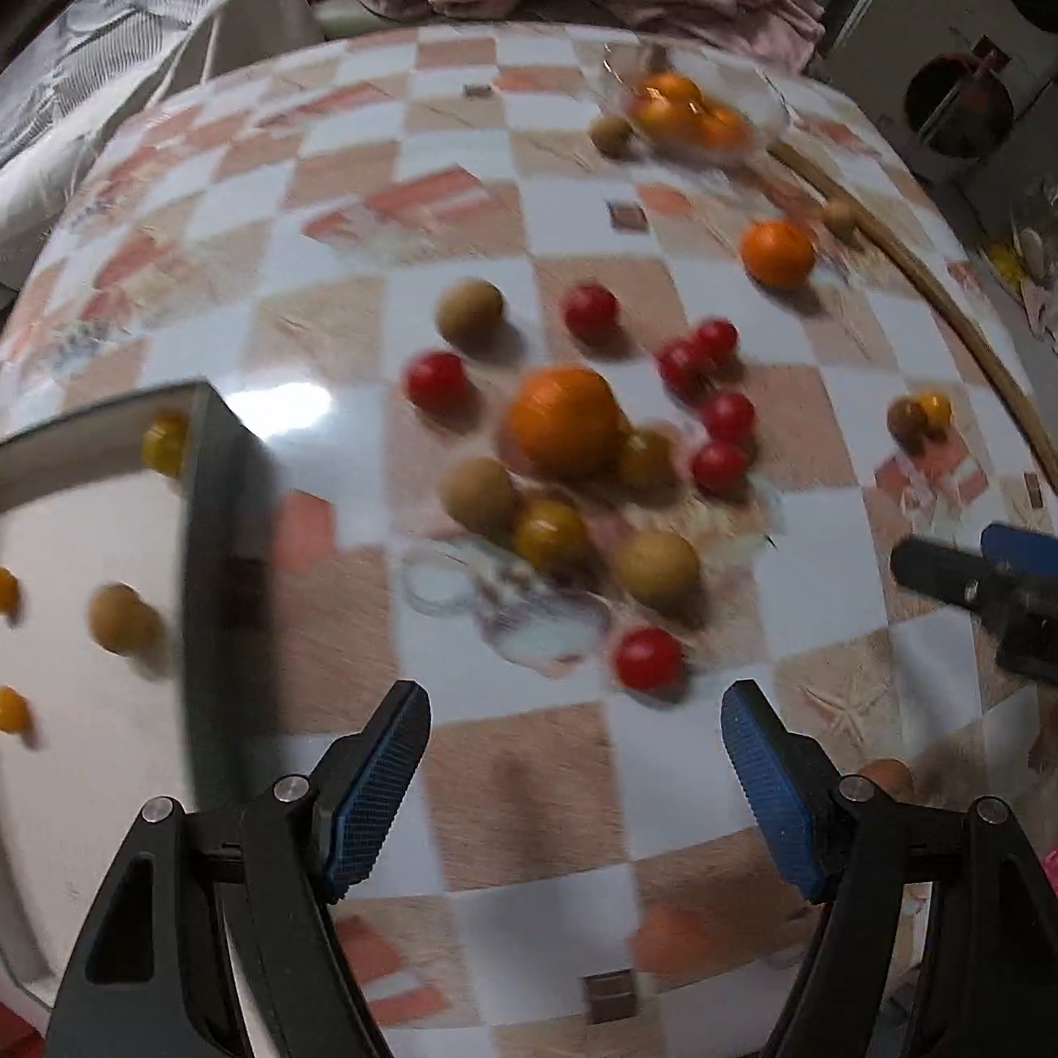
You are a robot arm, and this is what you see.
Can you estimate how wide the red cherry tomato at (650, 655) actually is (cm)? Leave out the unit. 2.2
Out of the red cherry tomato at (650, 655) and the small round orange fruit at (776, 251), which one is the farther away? small round orange fruit
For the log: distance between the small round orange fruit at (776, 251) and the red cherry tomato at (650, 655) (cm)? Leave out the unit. 19.4
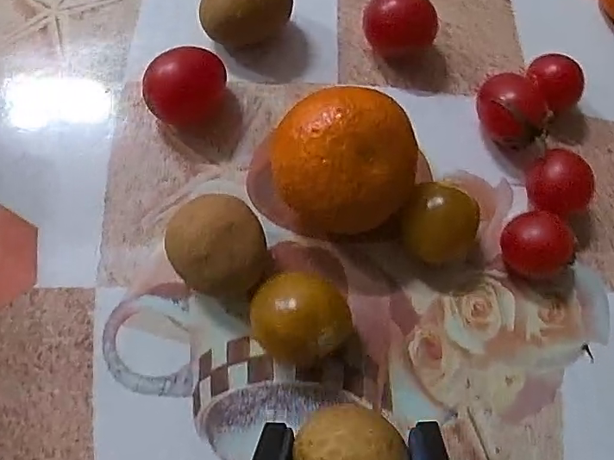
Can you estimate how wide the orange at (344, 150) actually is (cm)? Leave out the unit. 3.5
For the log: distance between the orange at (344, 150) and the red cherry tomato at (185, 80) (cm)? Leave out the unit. 4.9
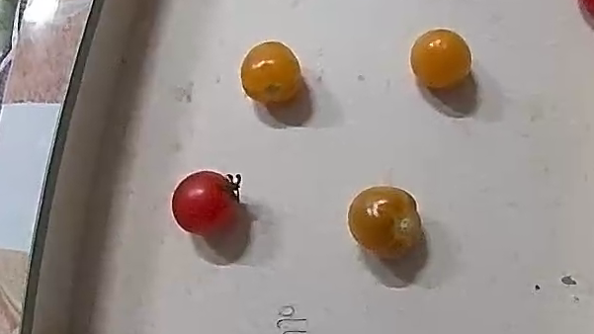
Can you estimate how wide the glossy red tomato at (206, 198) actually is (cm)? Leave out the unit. 2.2
